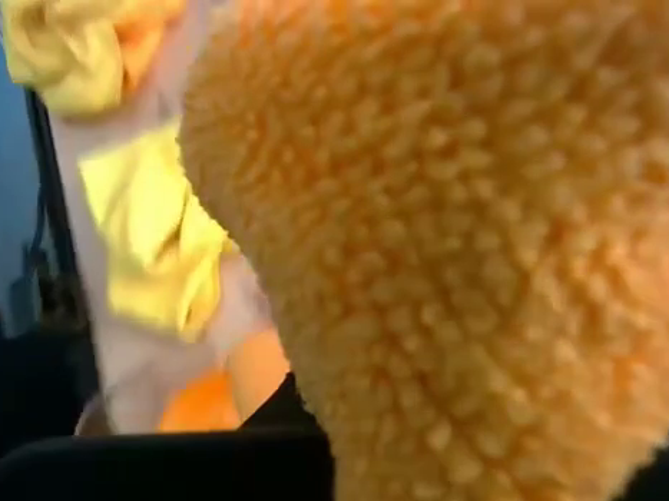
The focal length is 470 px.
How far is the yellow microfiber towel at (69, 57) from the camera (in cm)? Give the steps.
True span ~ 14.1 cm
Edges: (6, 57), (152, 57)
Span in the image = 152 - 6 = 146 px
Depth = focal length * true span / span in the image = 470 * 14.1 / 146 = 45.4 cm
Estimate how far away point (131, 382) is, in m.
0.367
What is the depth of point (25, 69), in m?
0.462
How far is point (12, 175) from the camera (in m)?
0.473
